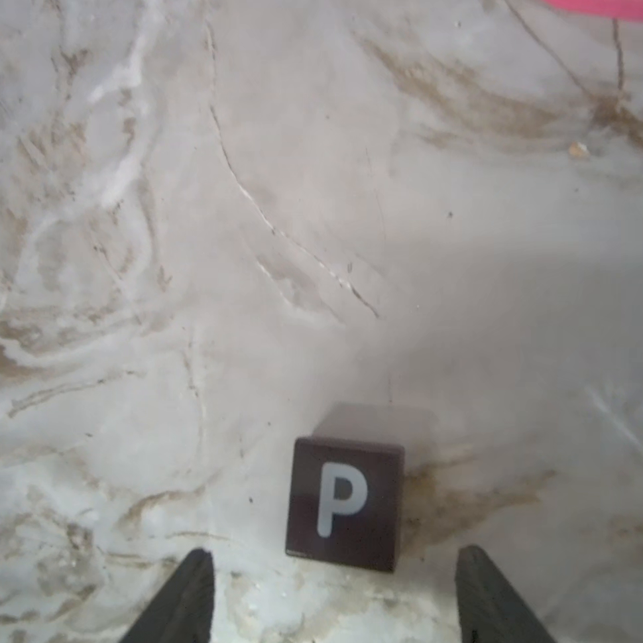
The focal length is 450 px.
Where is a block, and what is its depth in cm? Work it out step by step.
Location: (347, 476)
Edge pixels: (290, 499), (399, 509)
Span in the image = sqrt((399 - 290)^2 + (509 - 499)^2) = 109 px
Actual span: about 3.0 cm
Depth = focal length * actual span / span in the image = 450 * 3.0 / 109 = 12.4 cm
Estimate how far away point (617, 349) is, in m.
0.124
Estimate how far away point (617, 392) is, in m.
0.122
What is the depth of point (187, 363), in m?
0.154
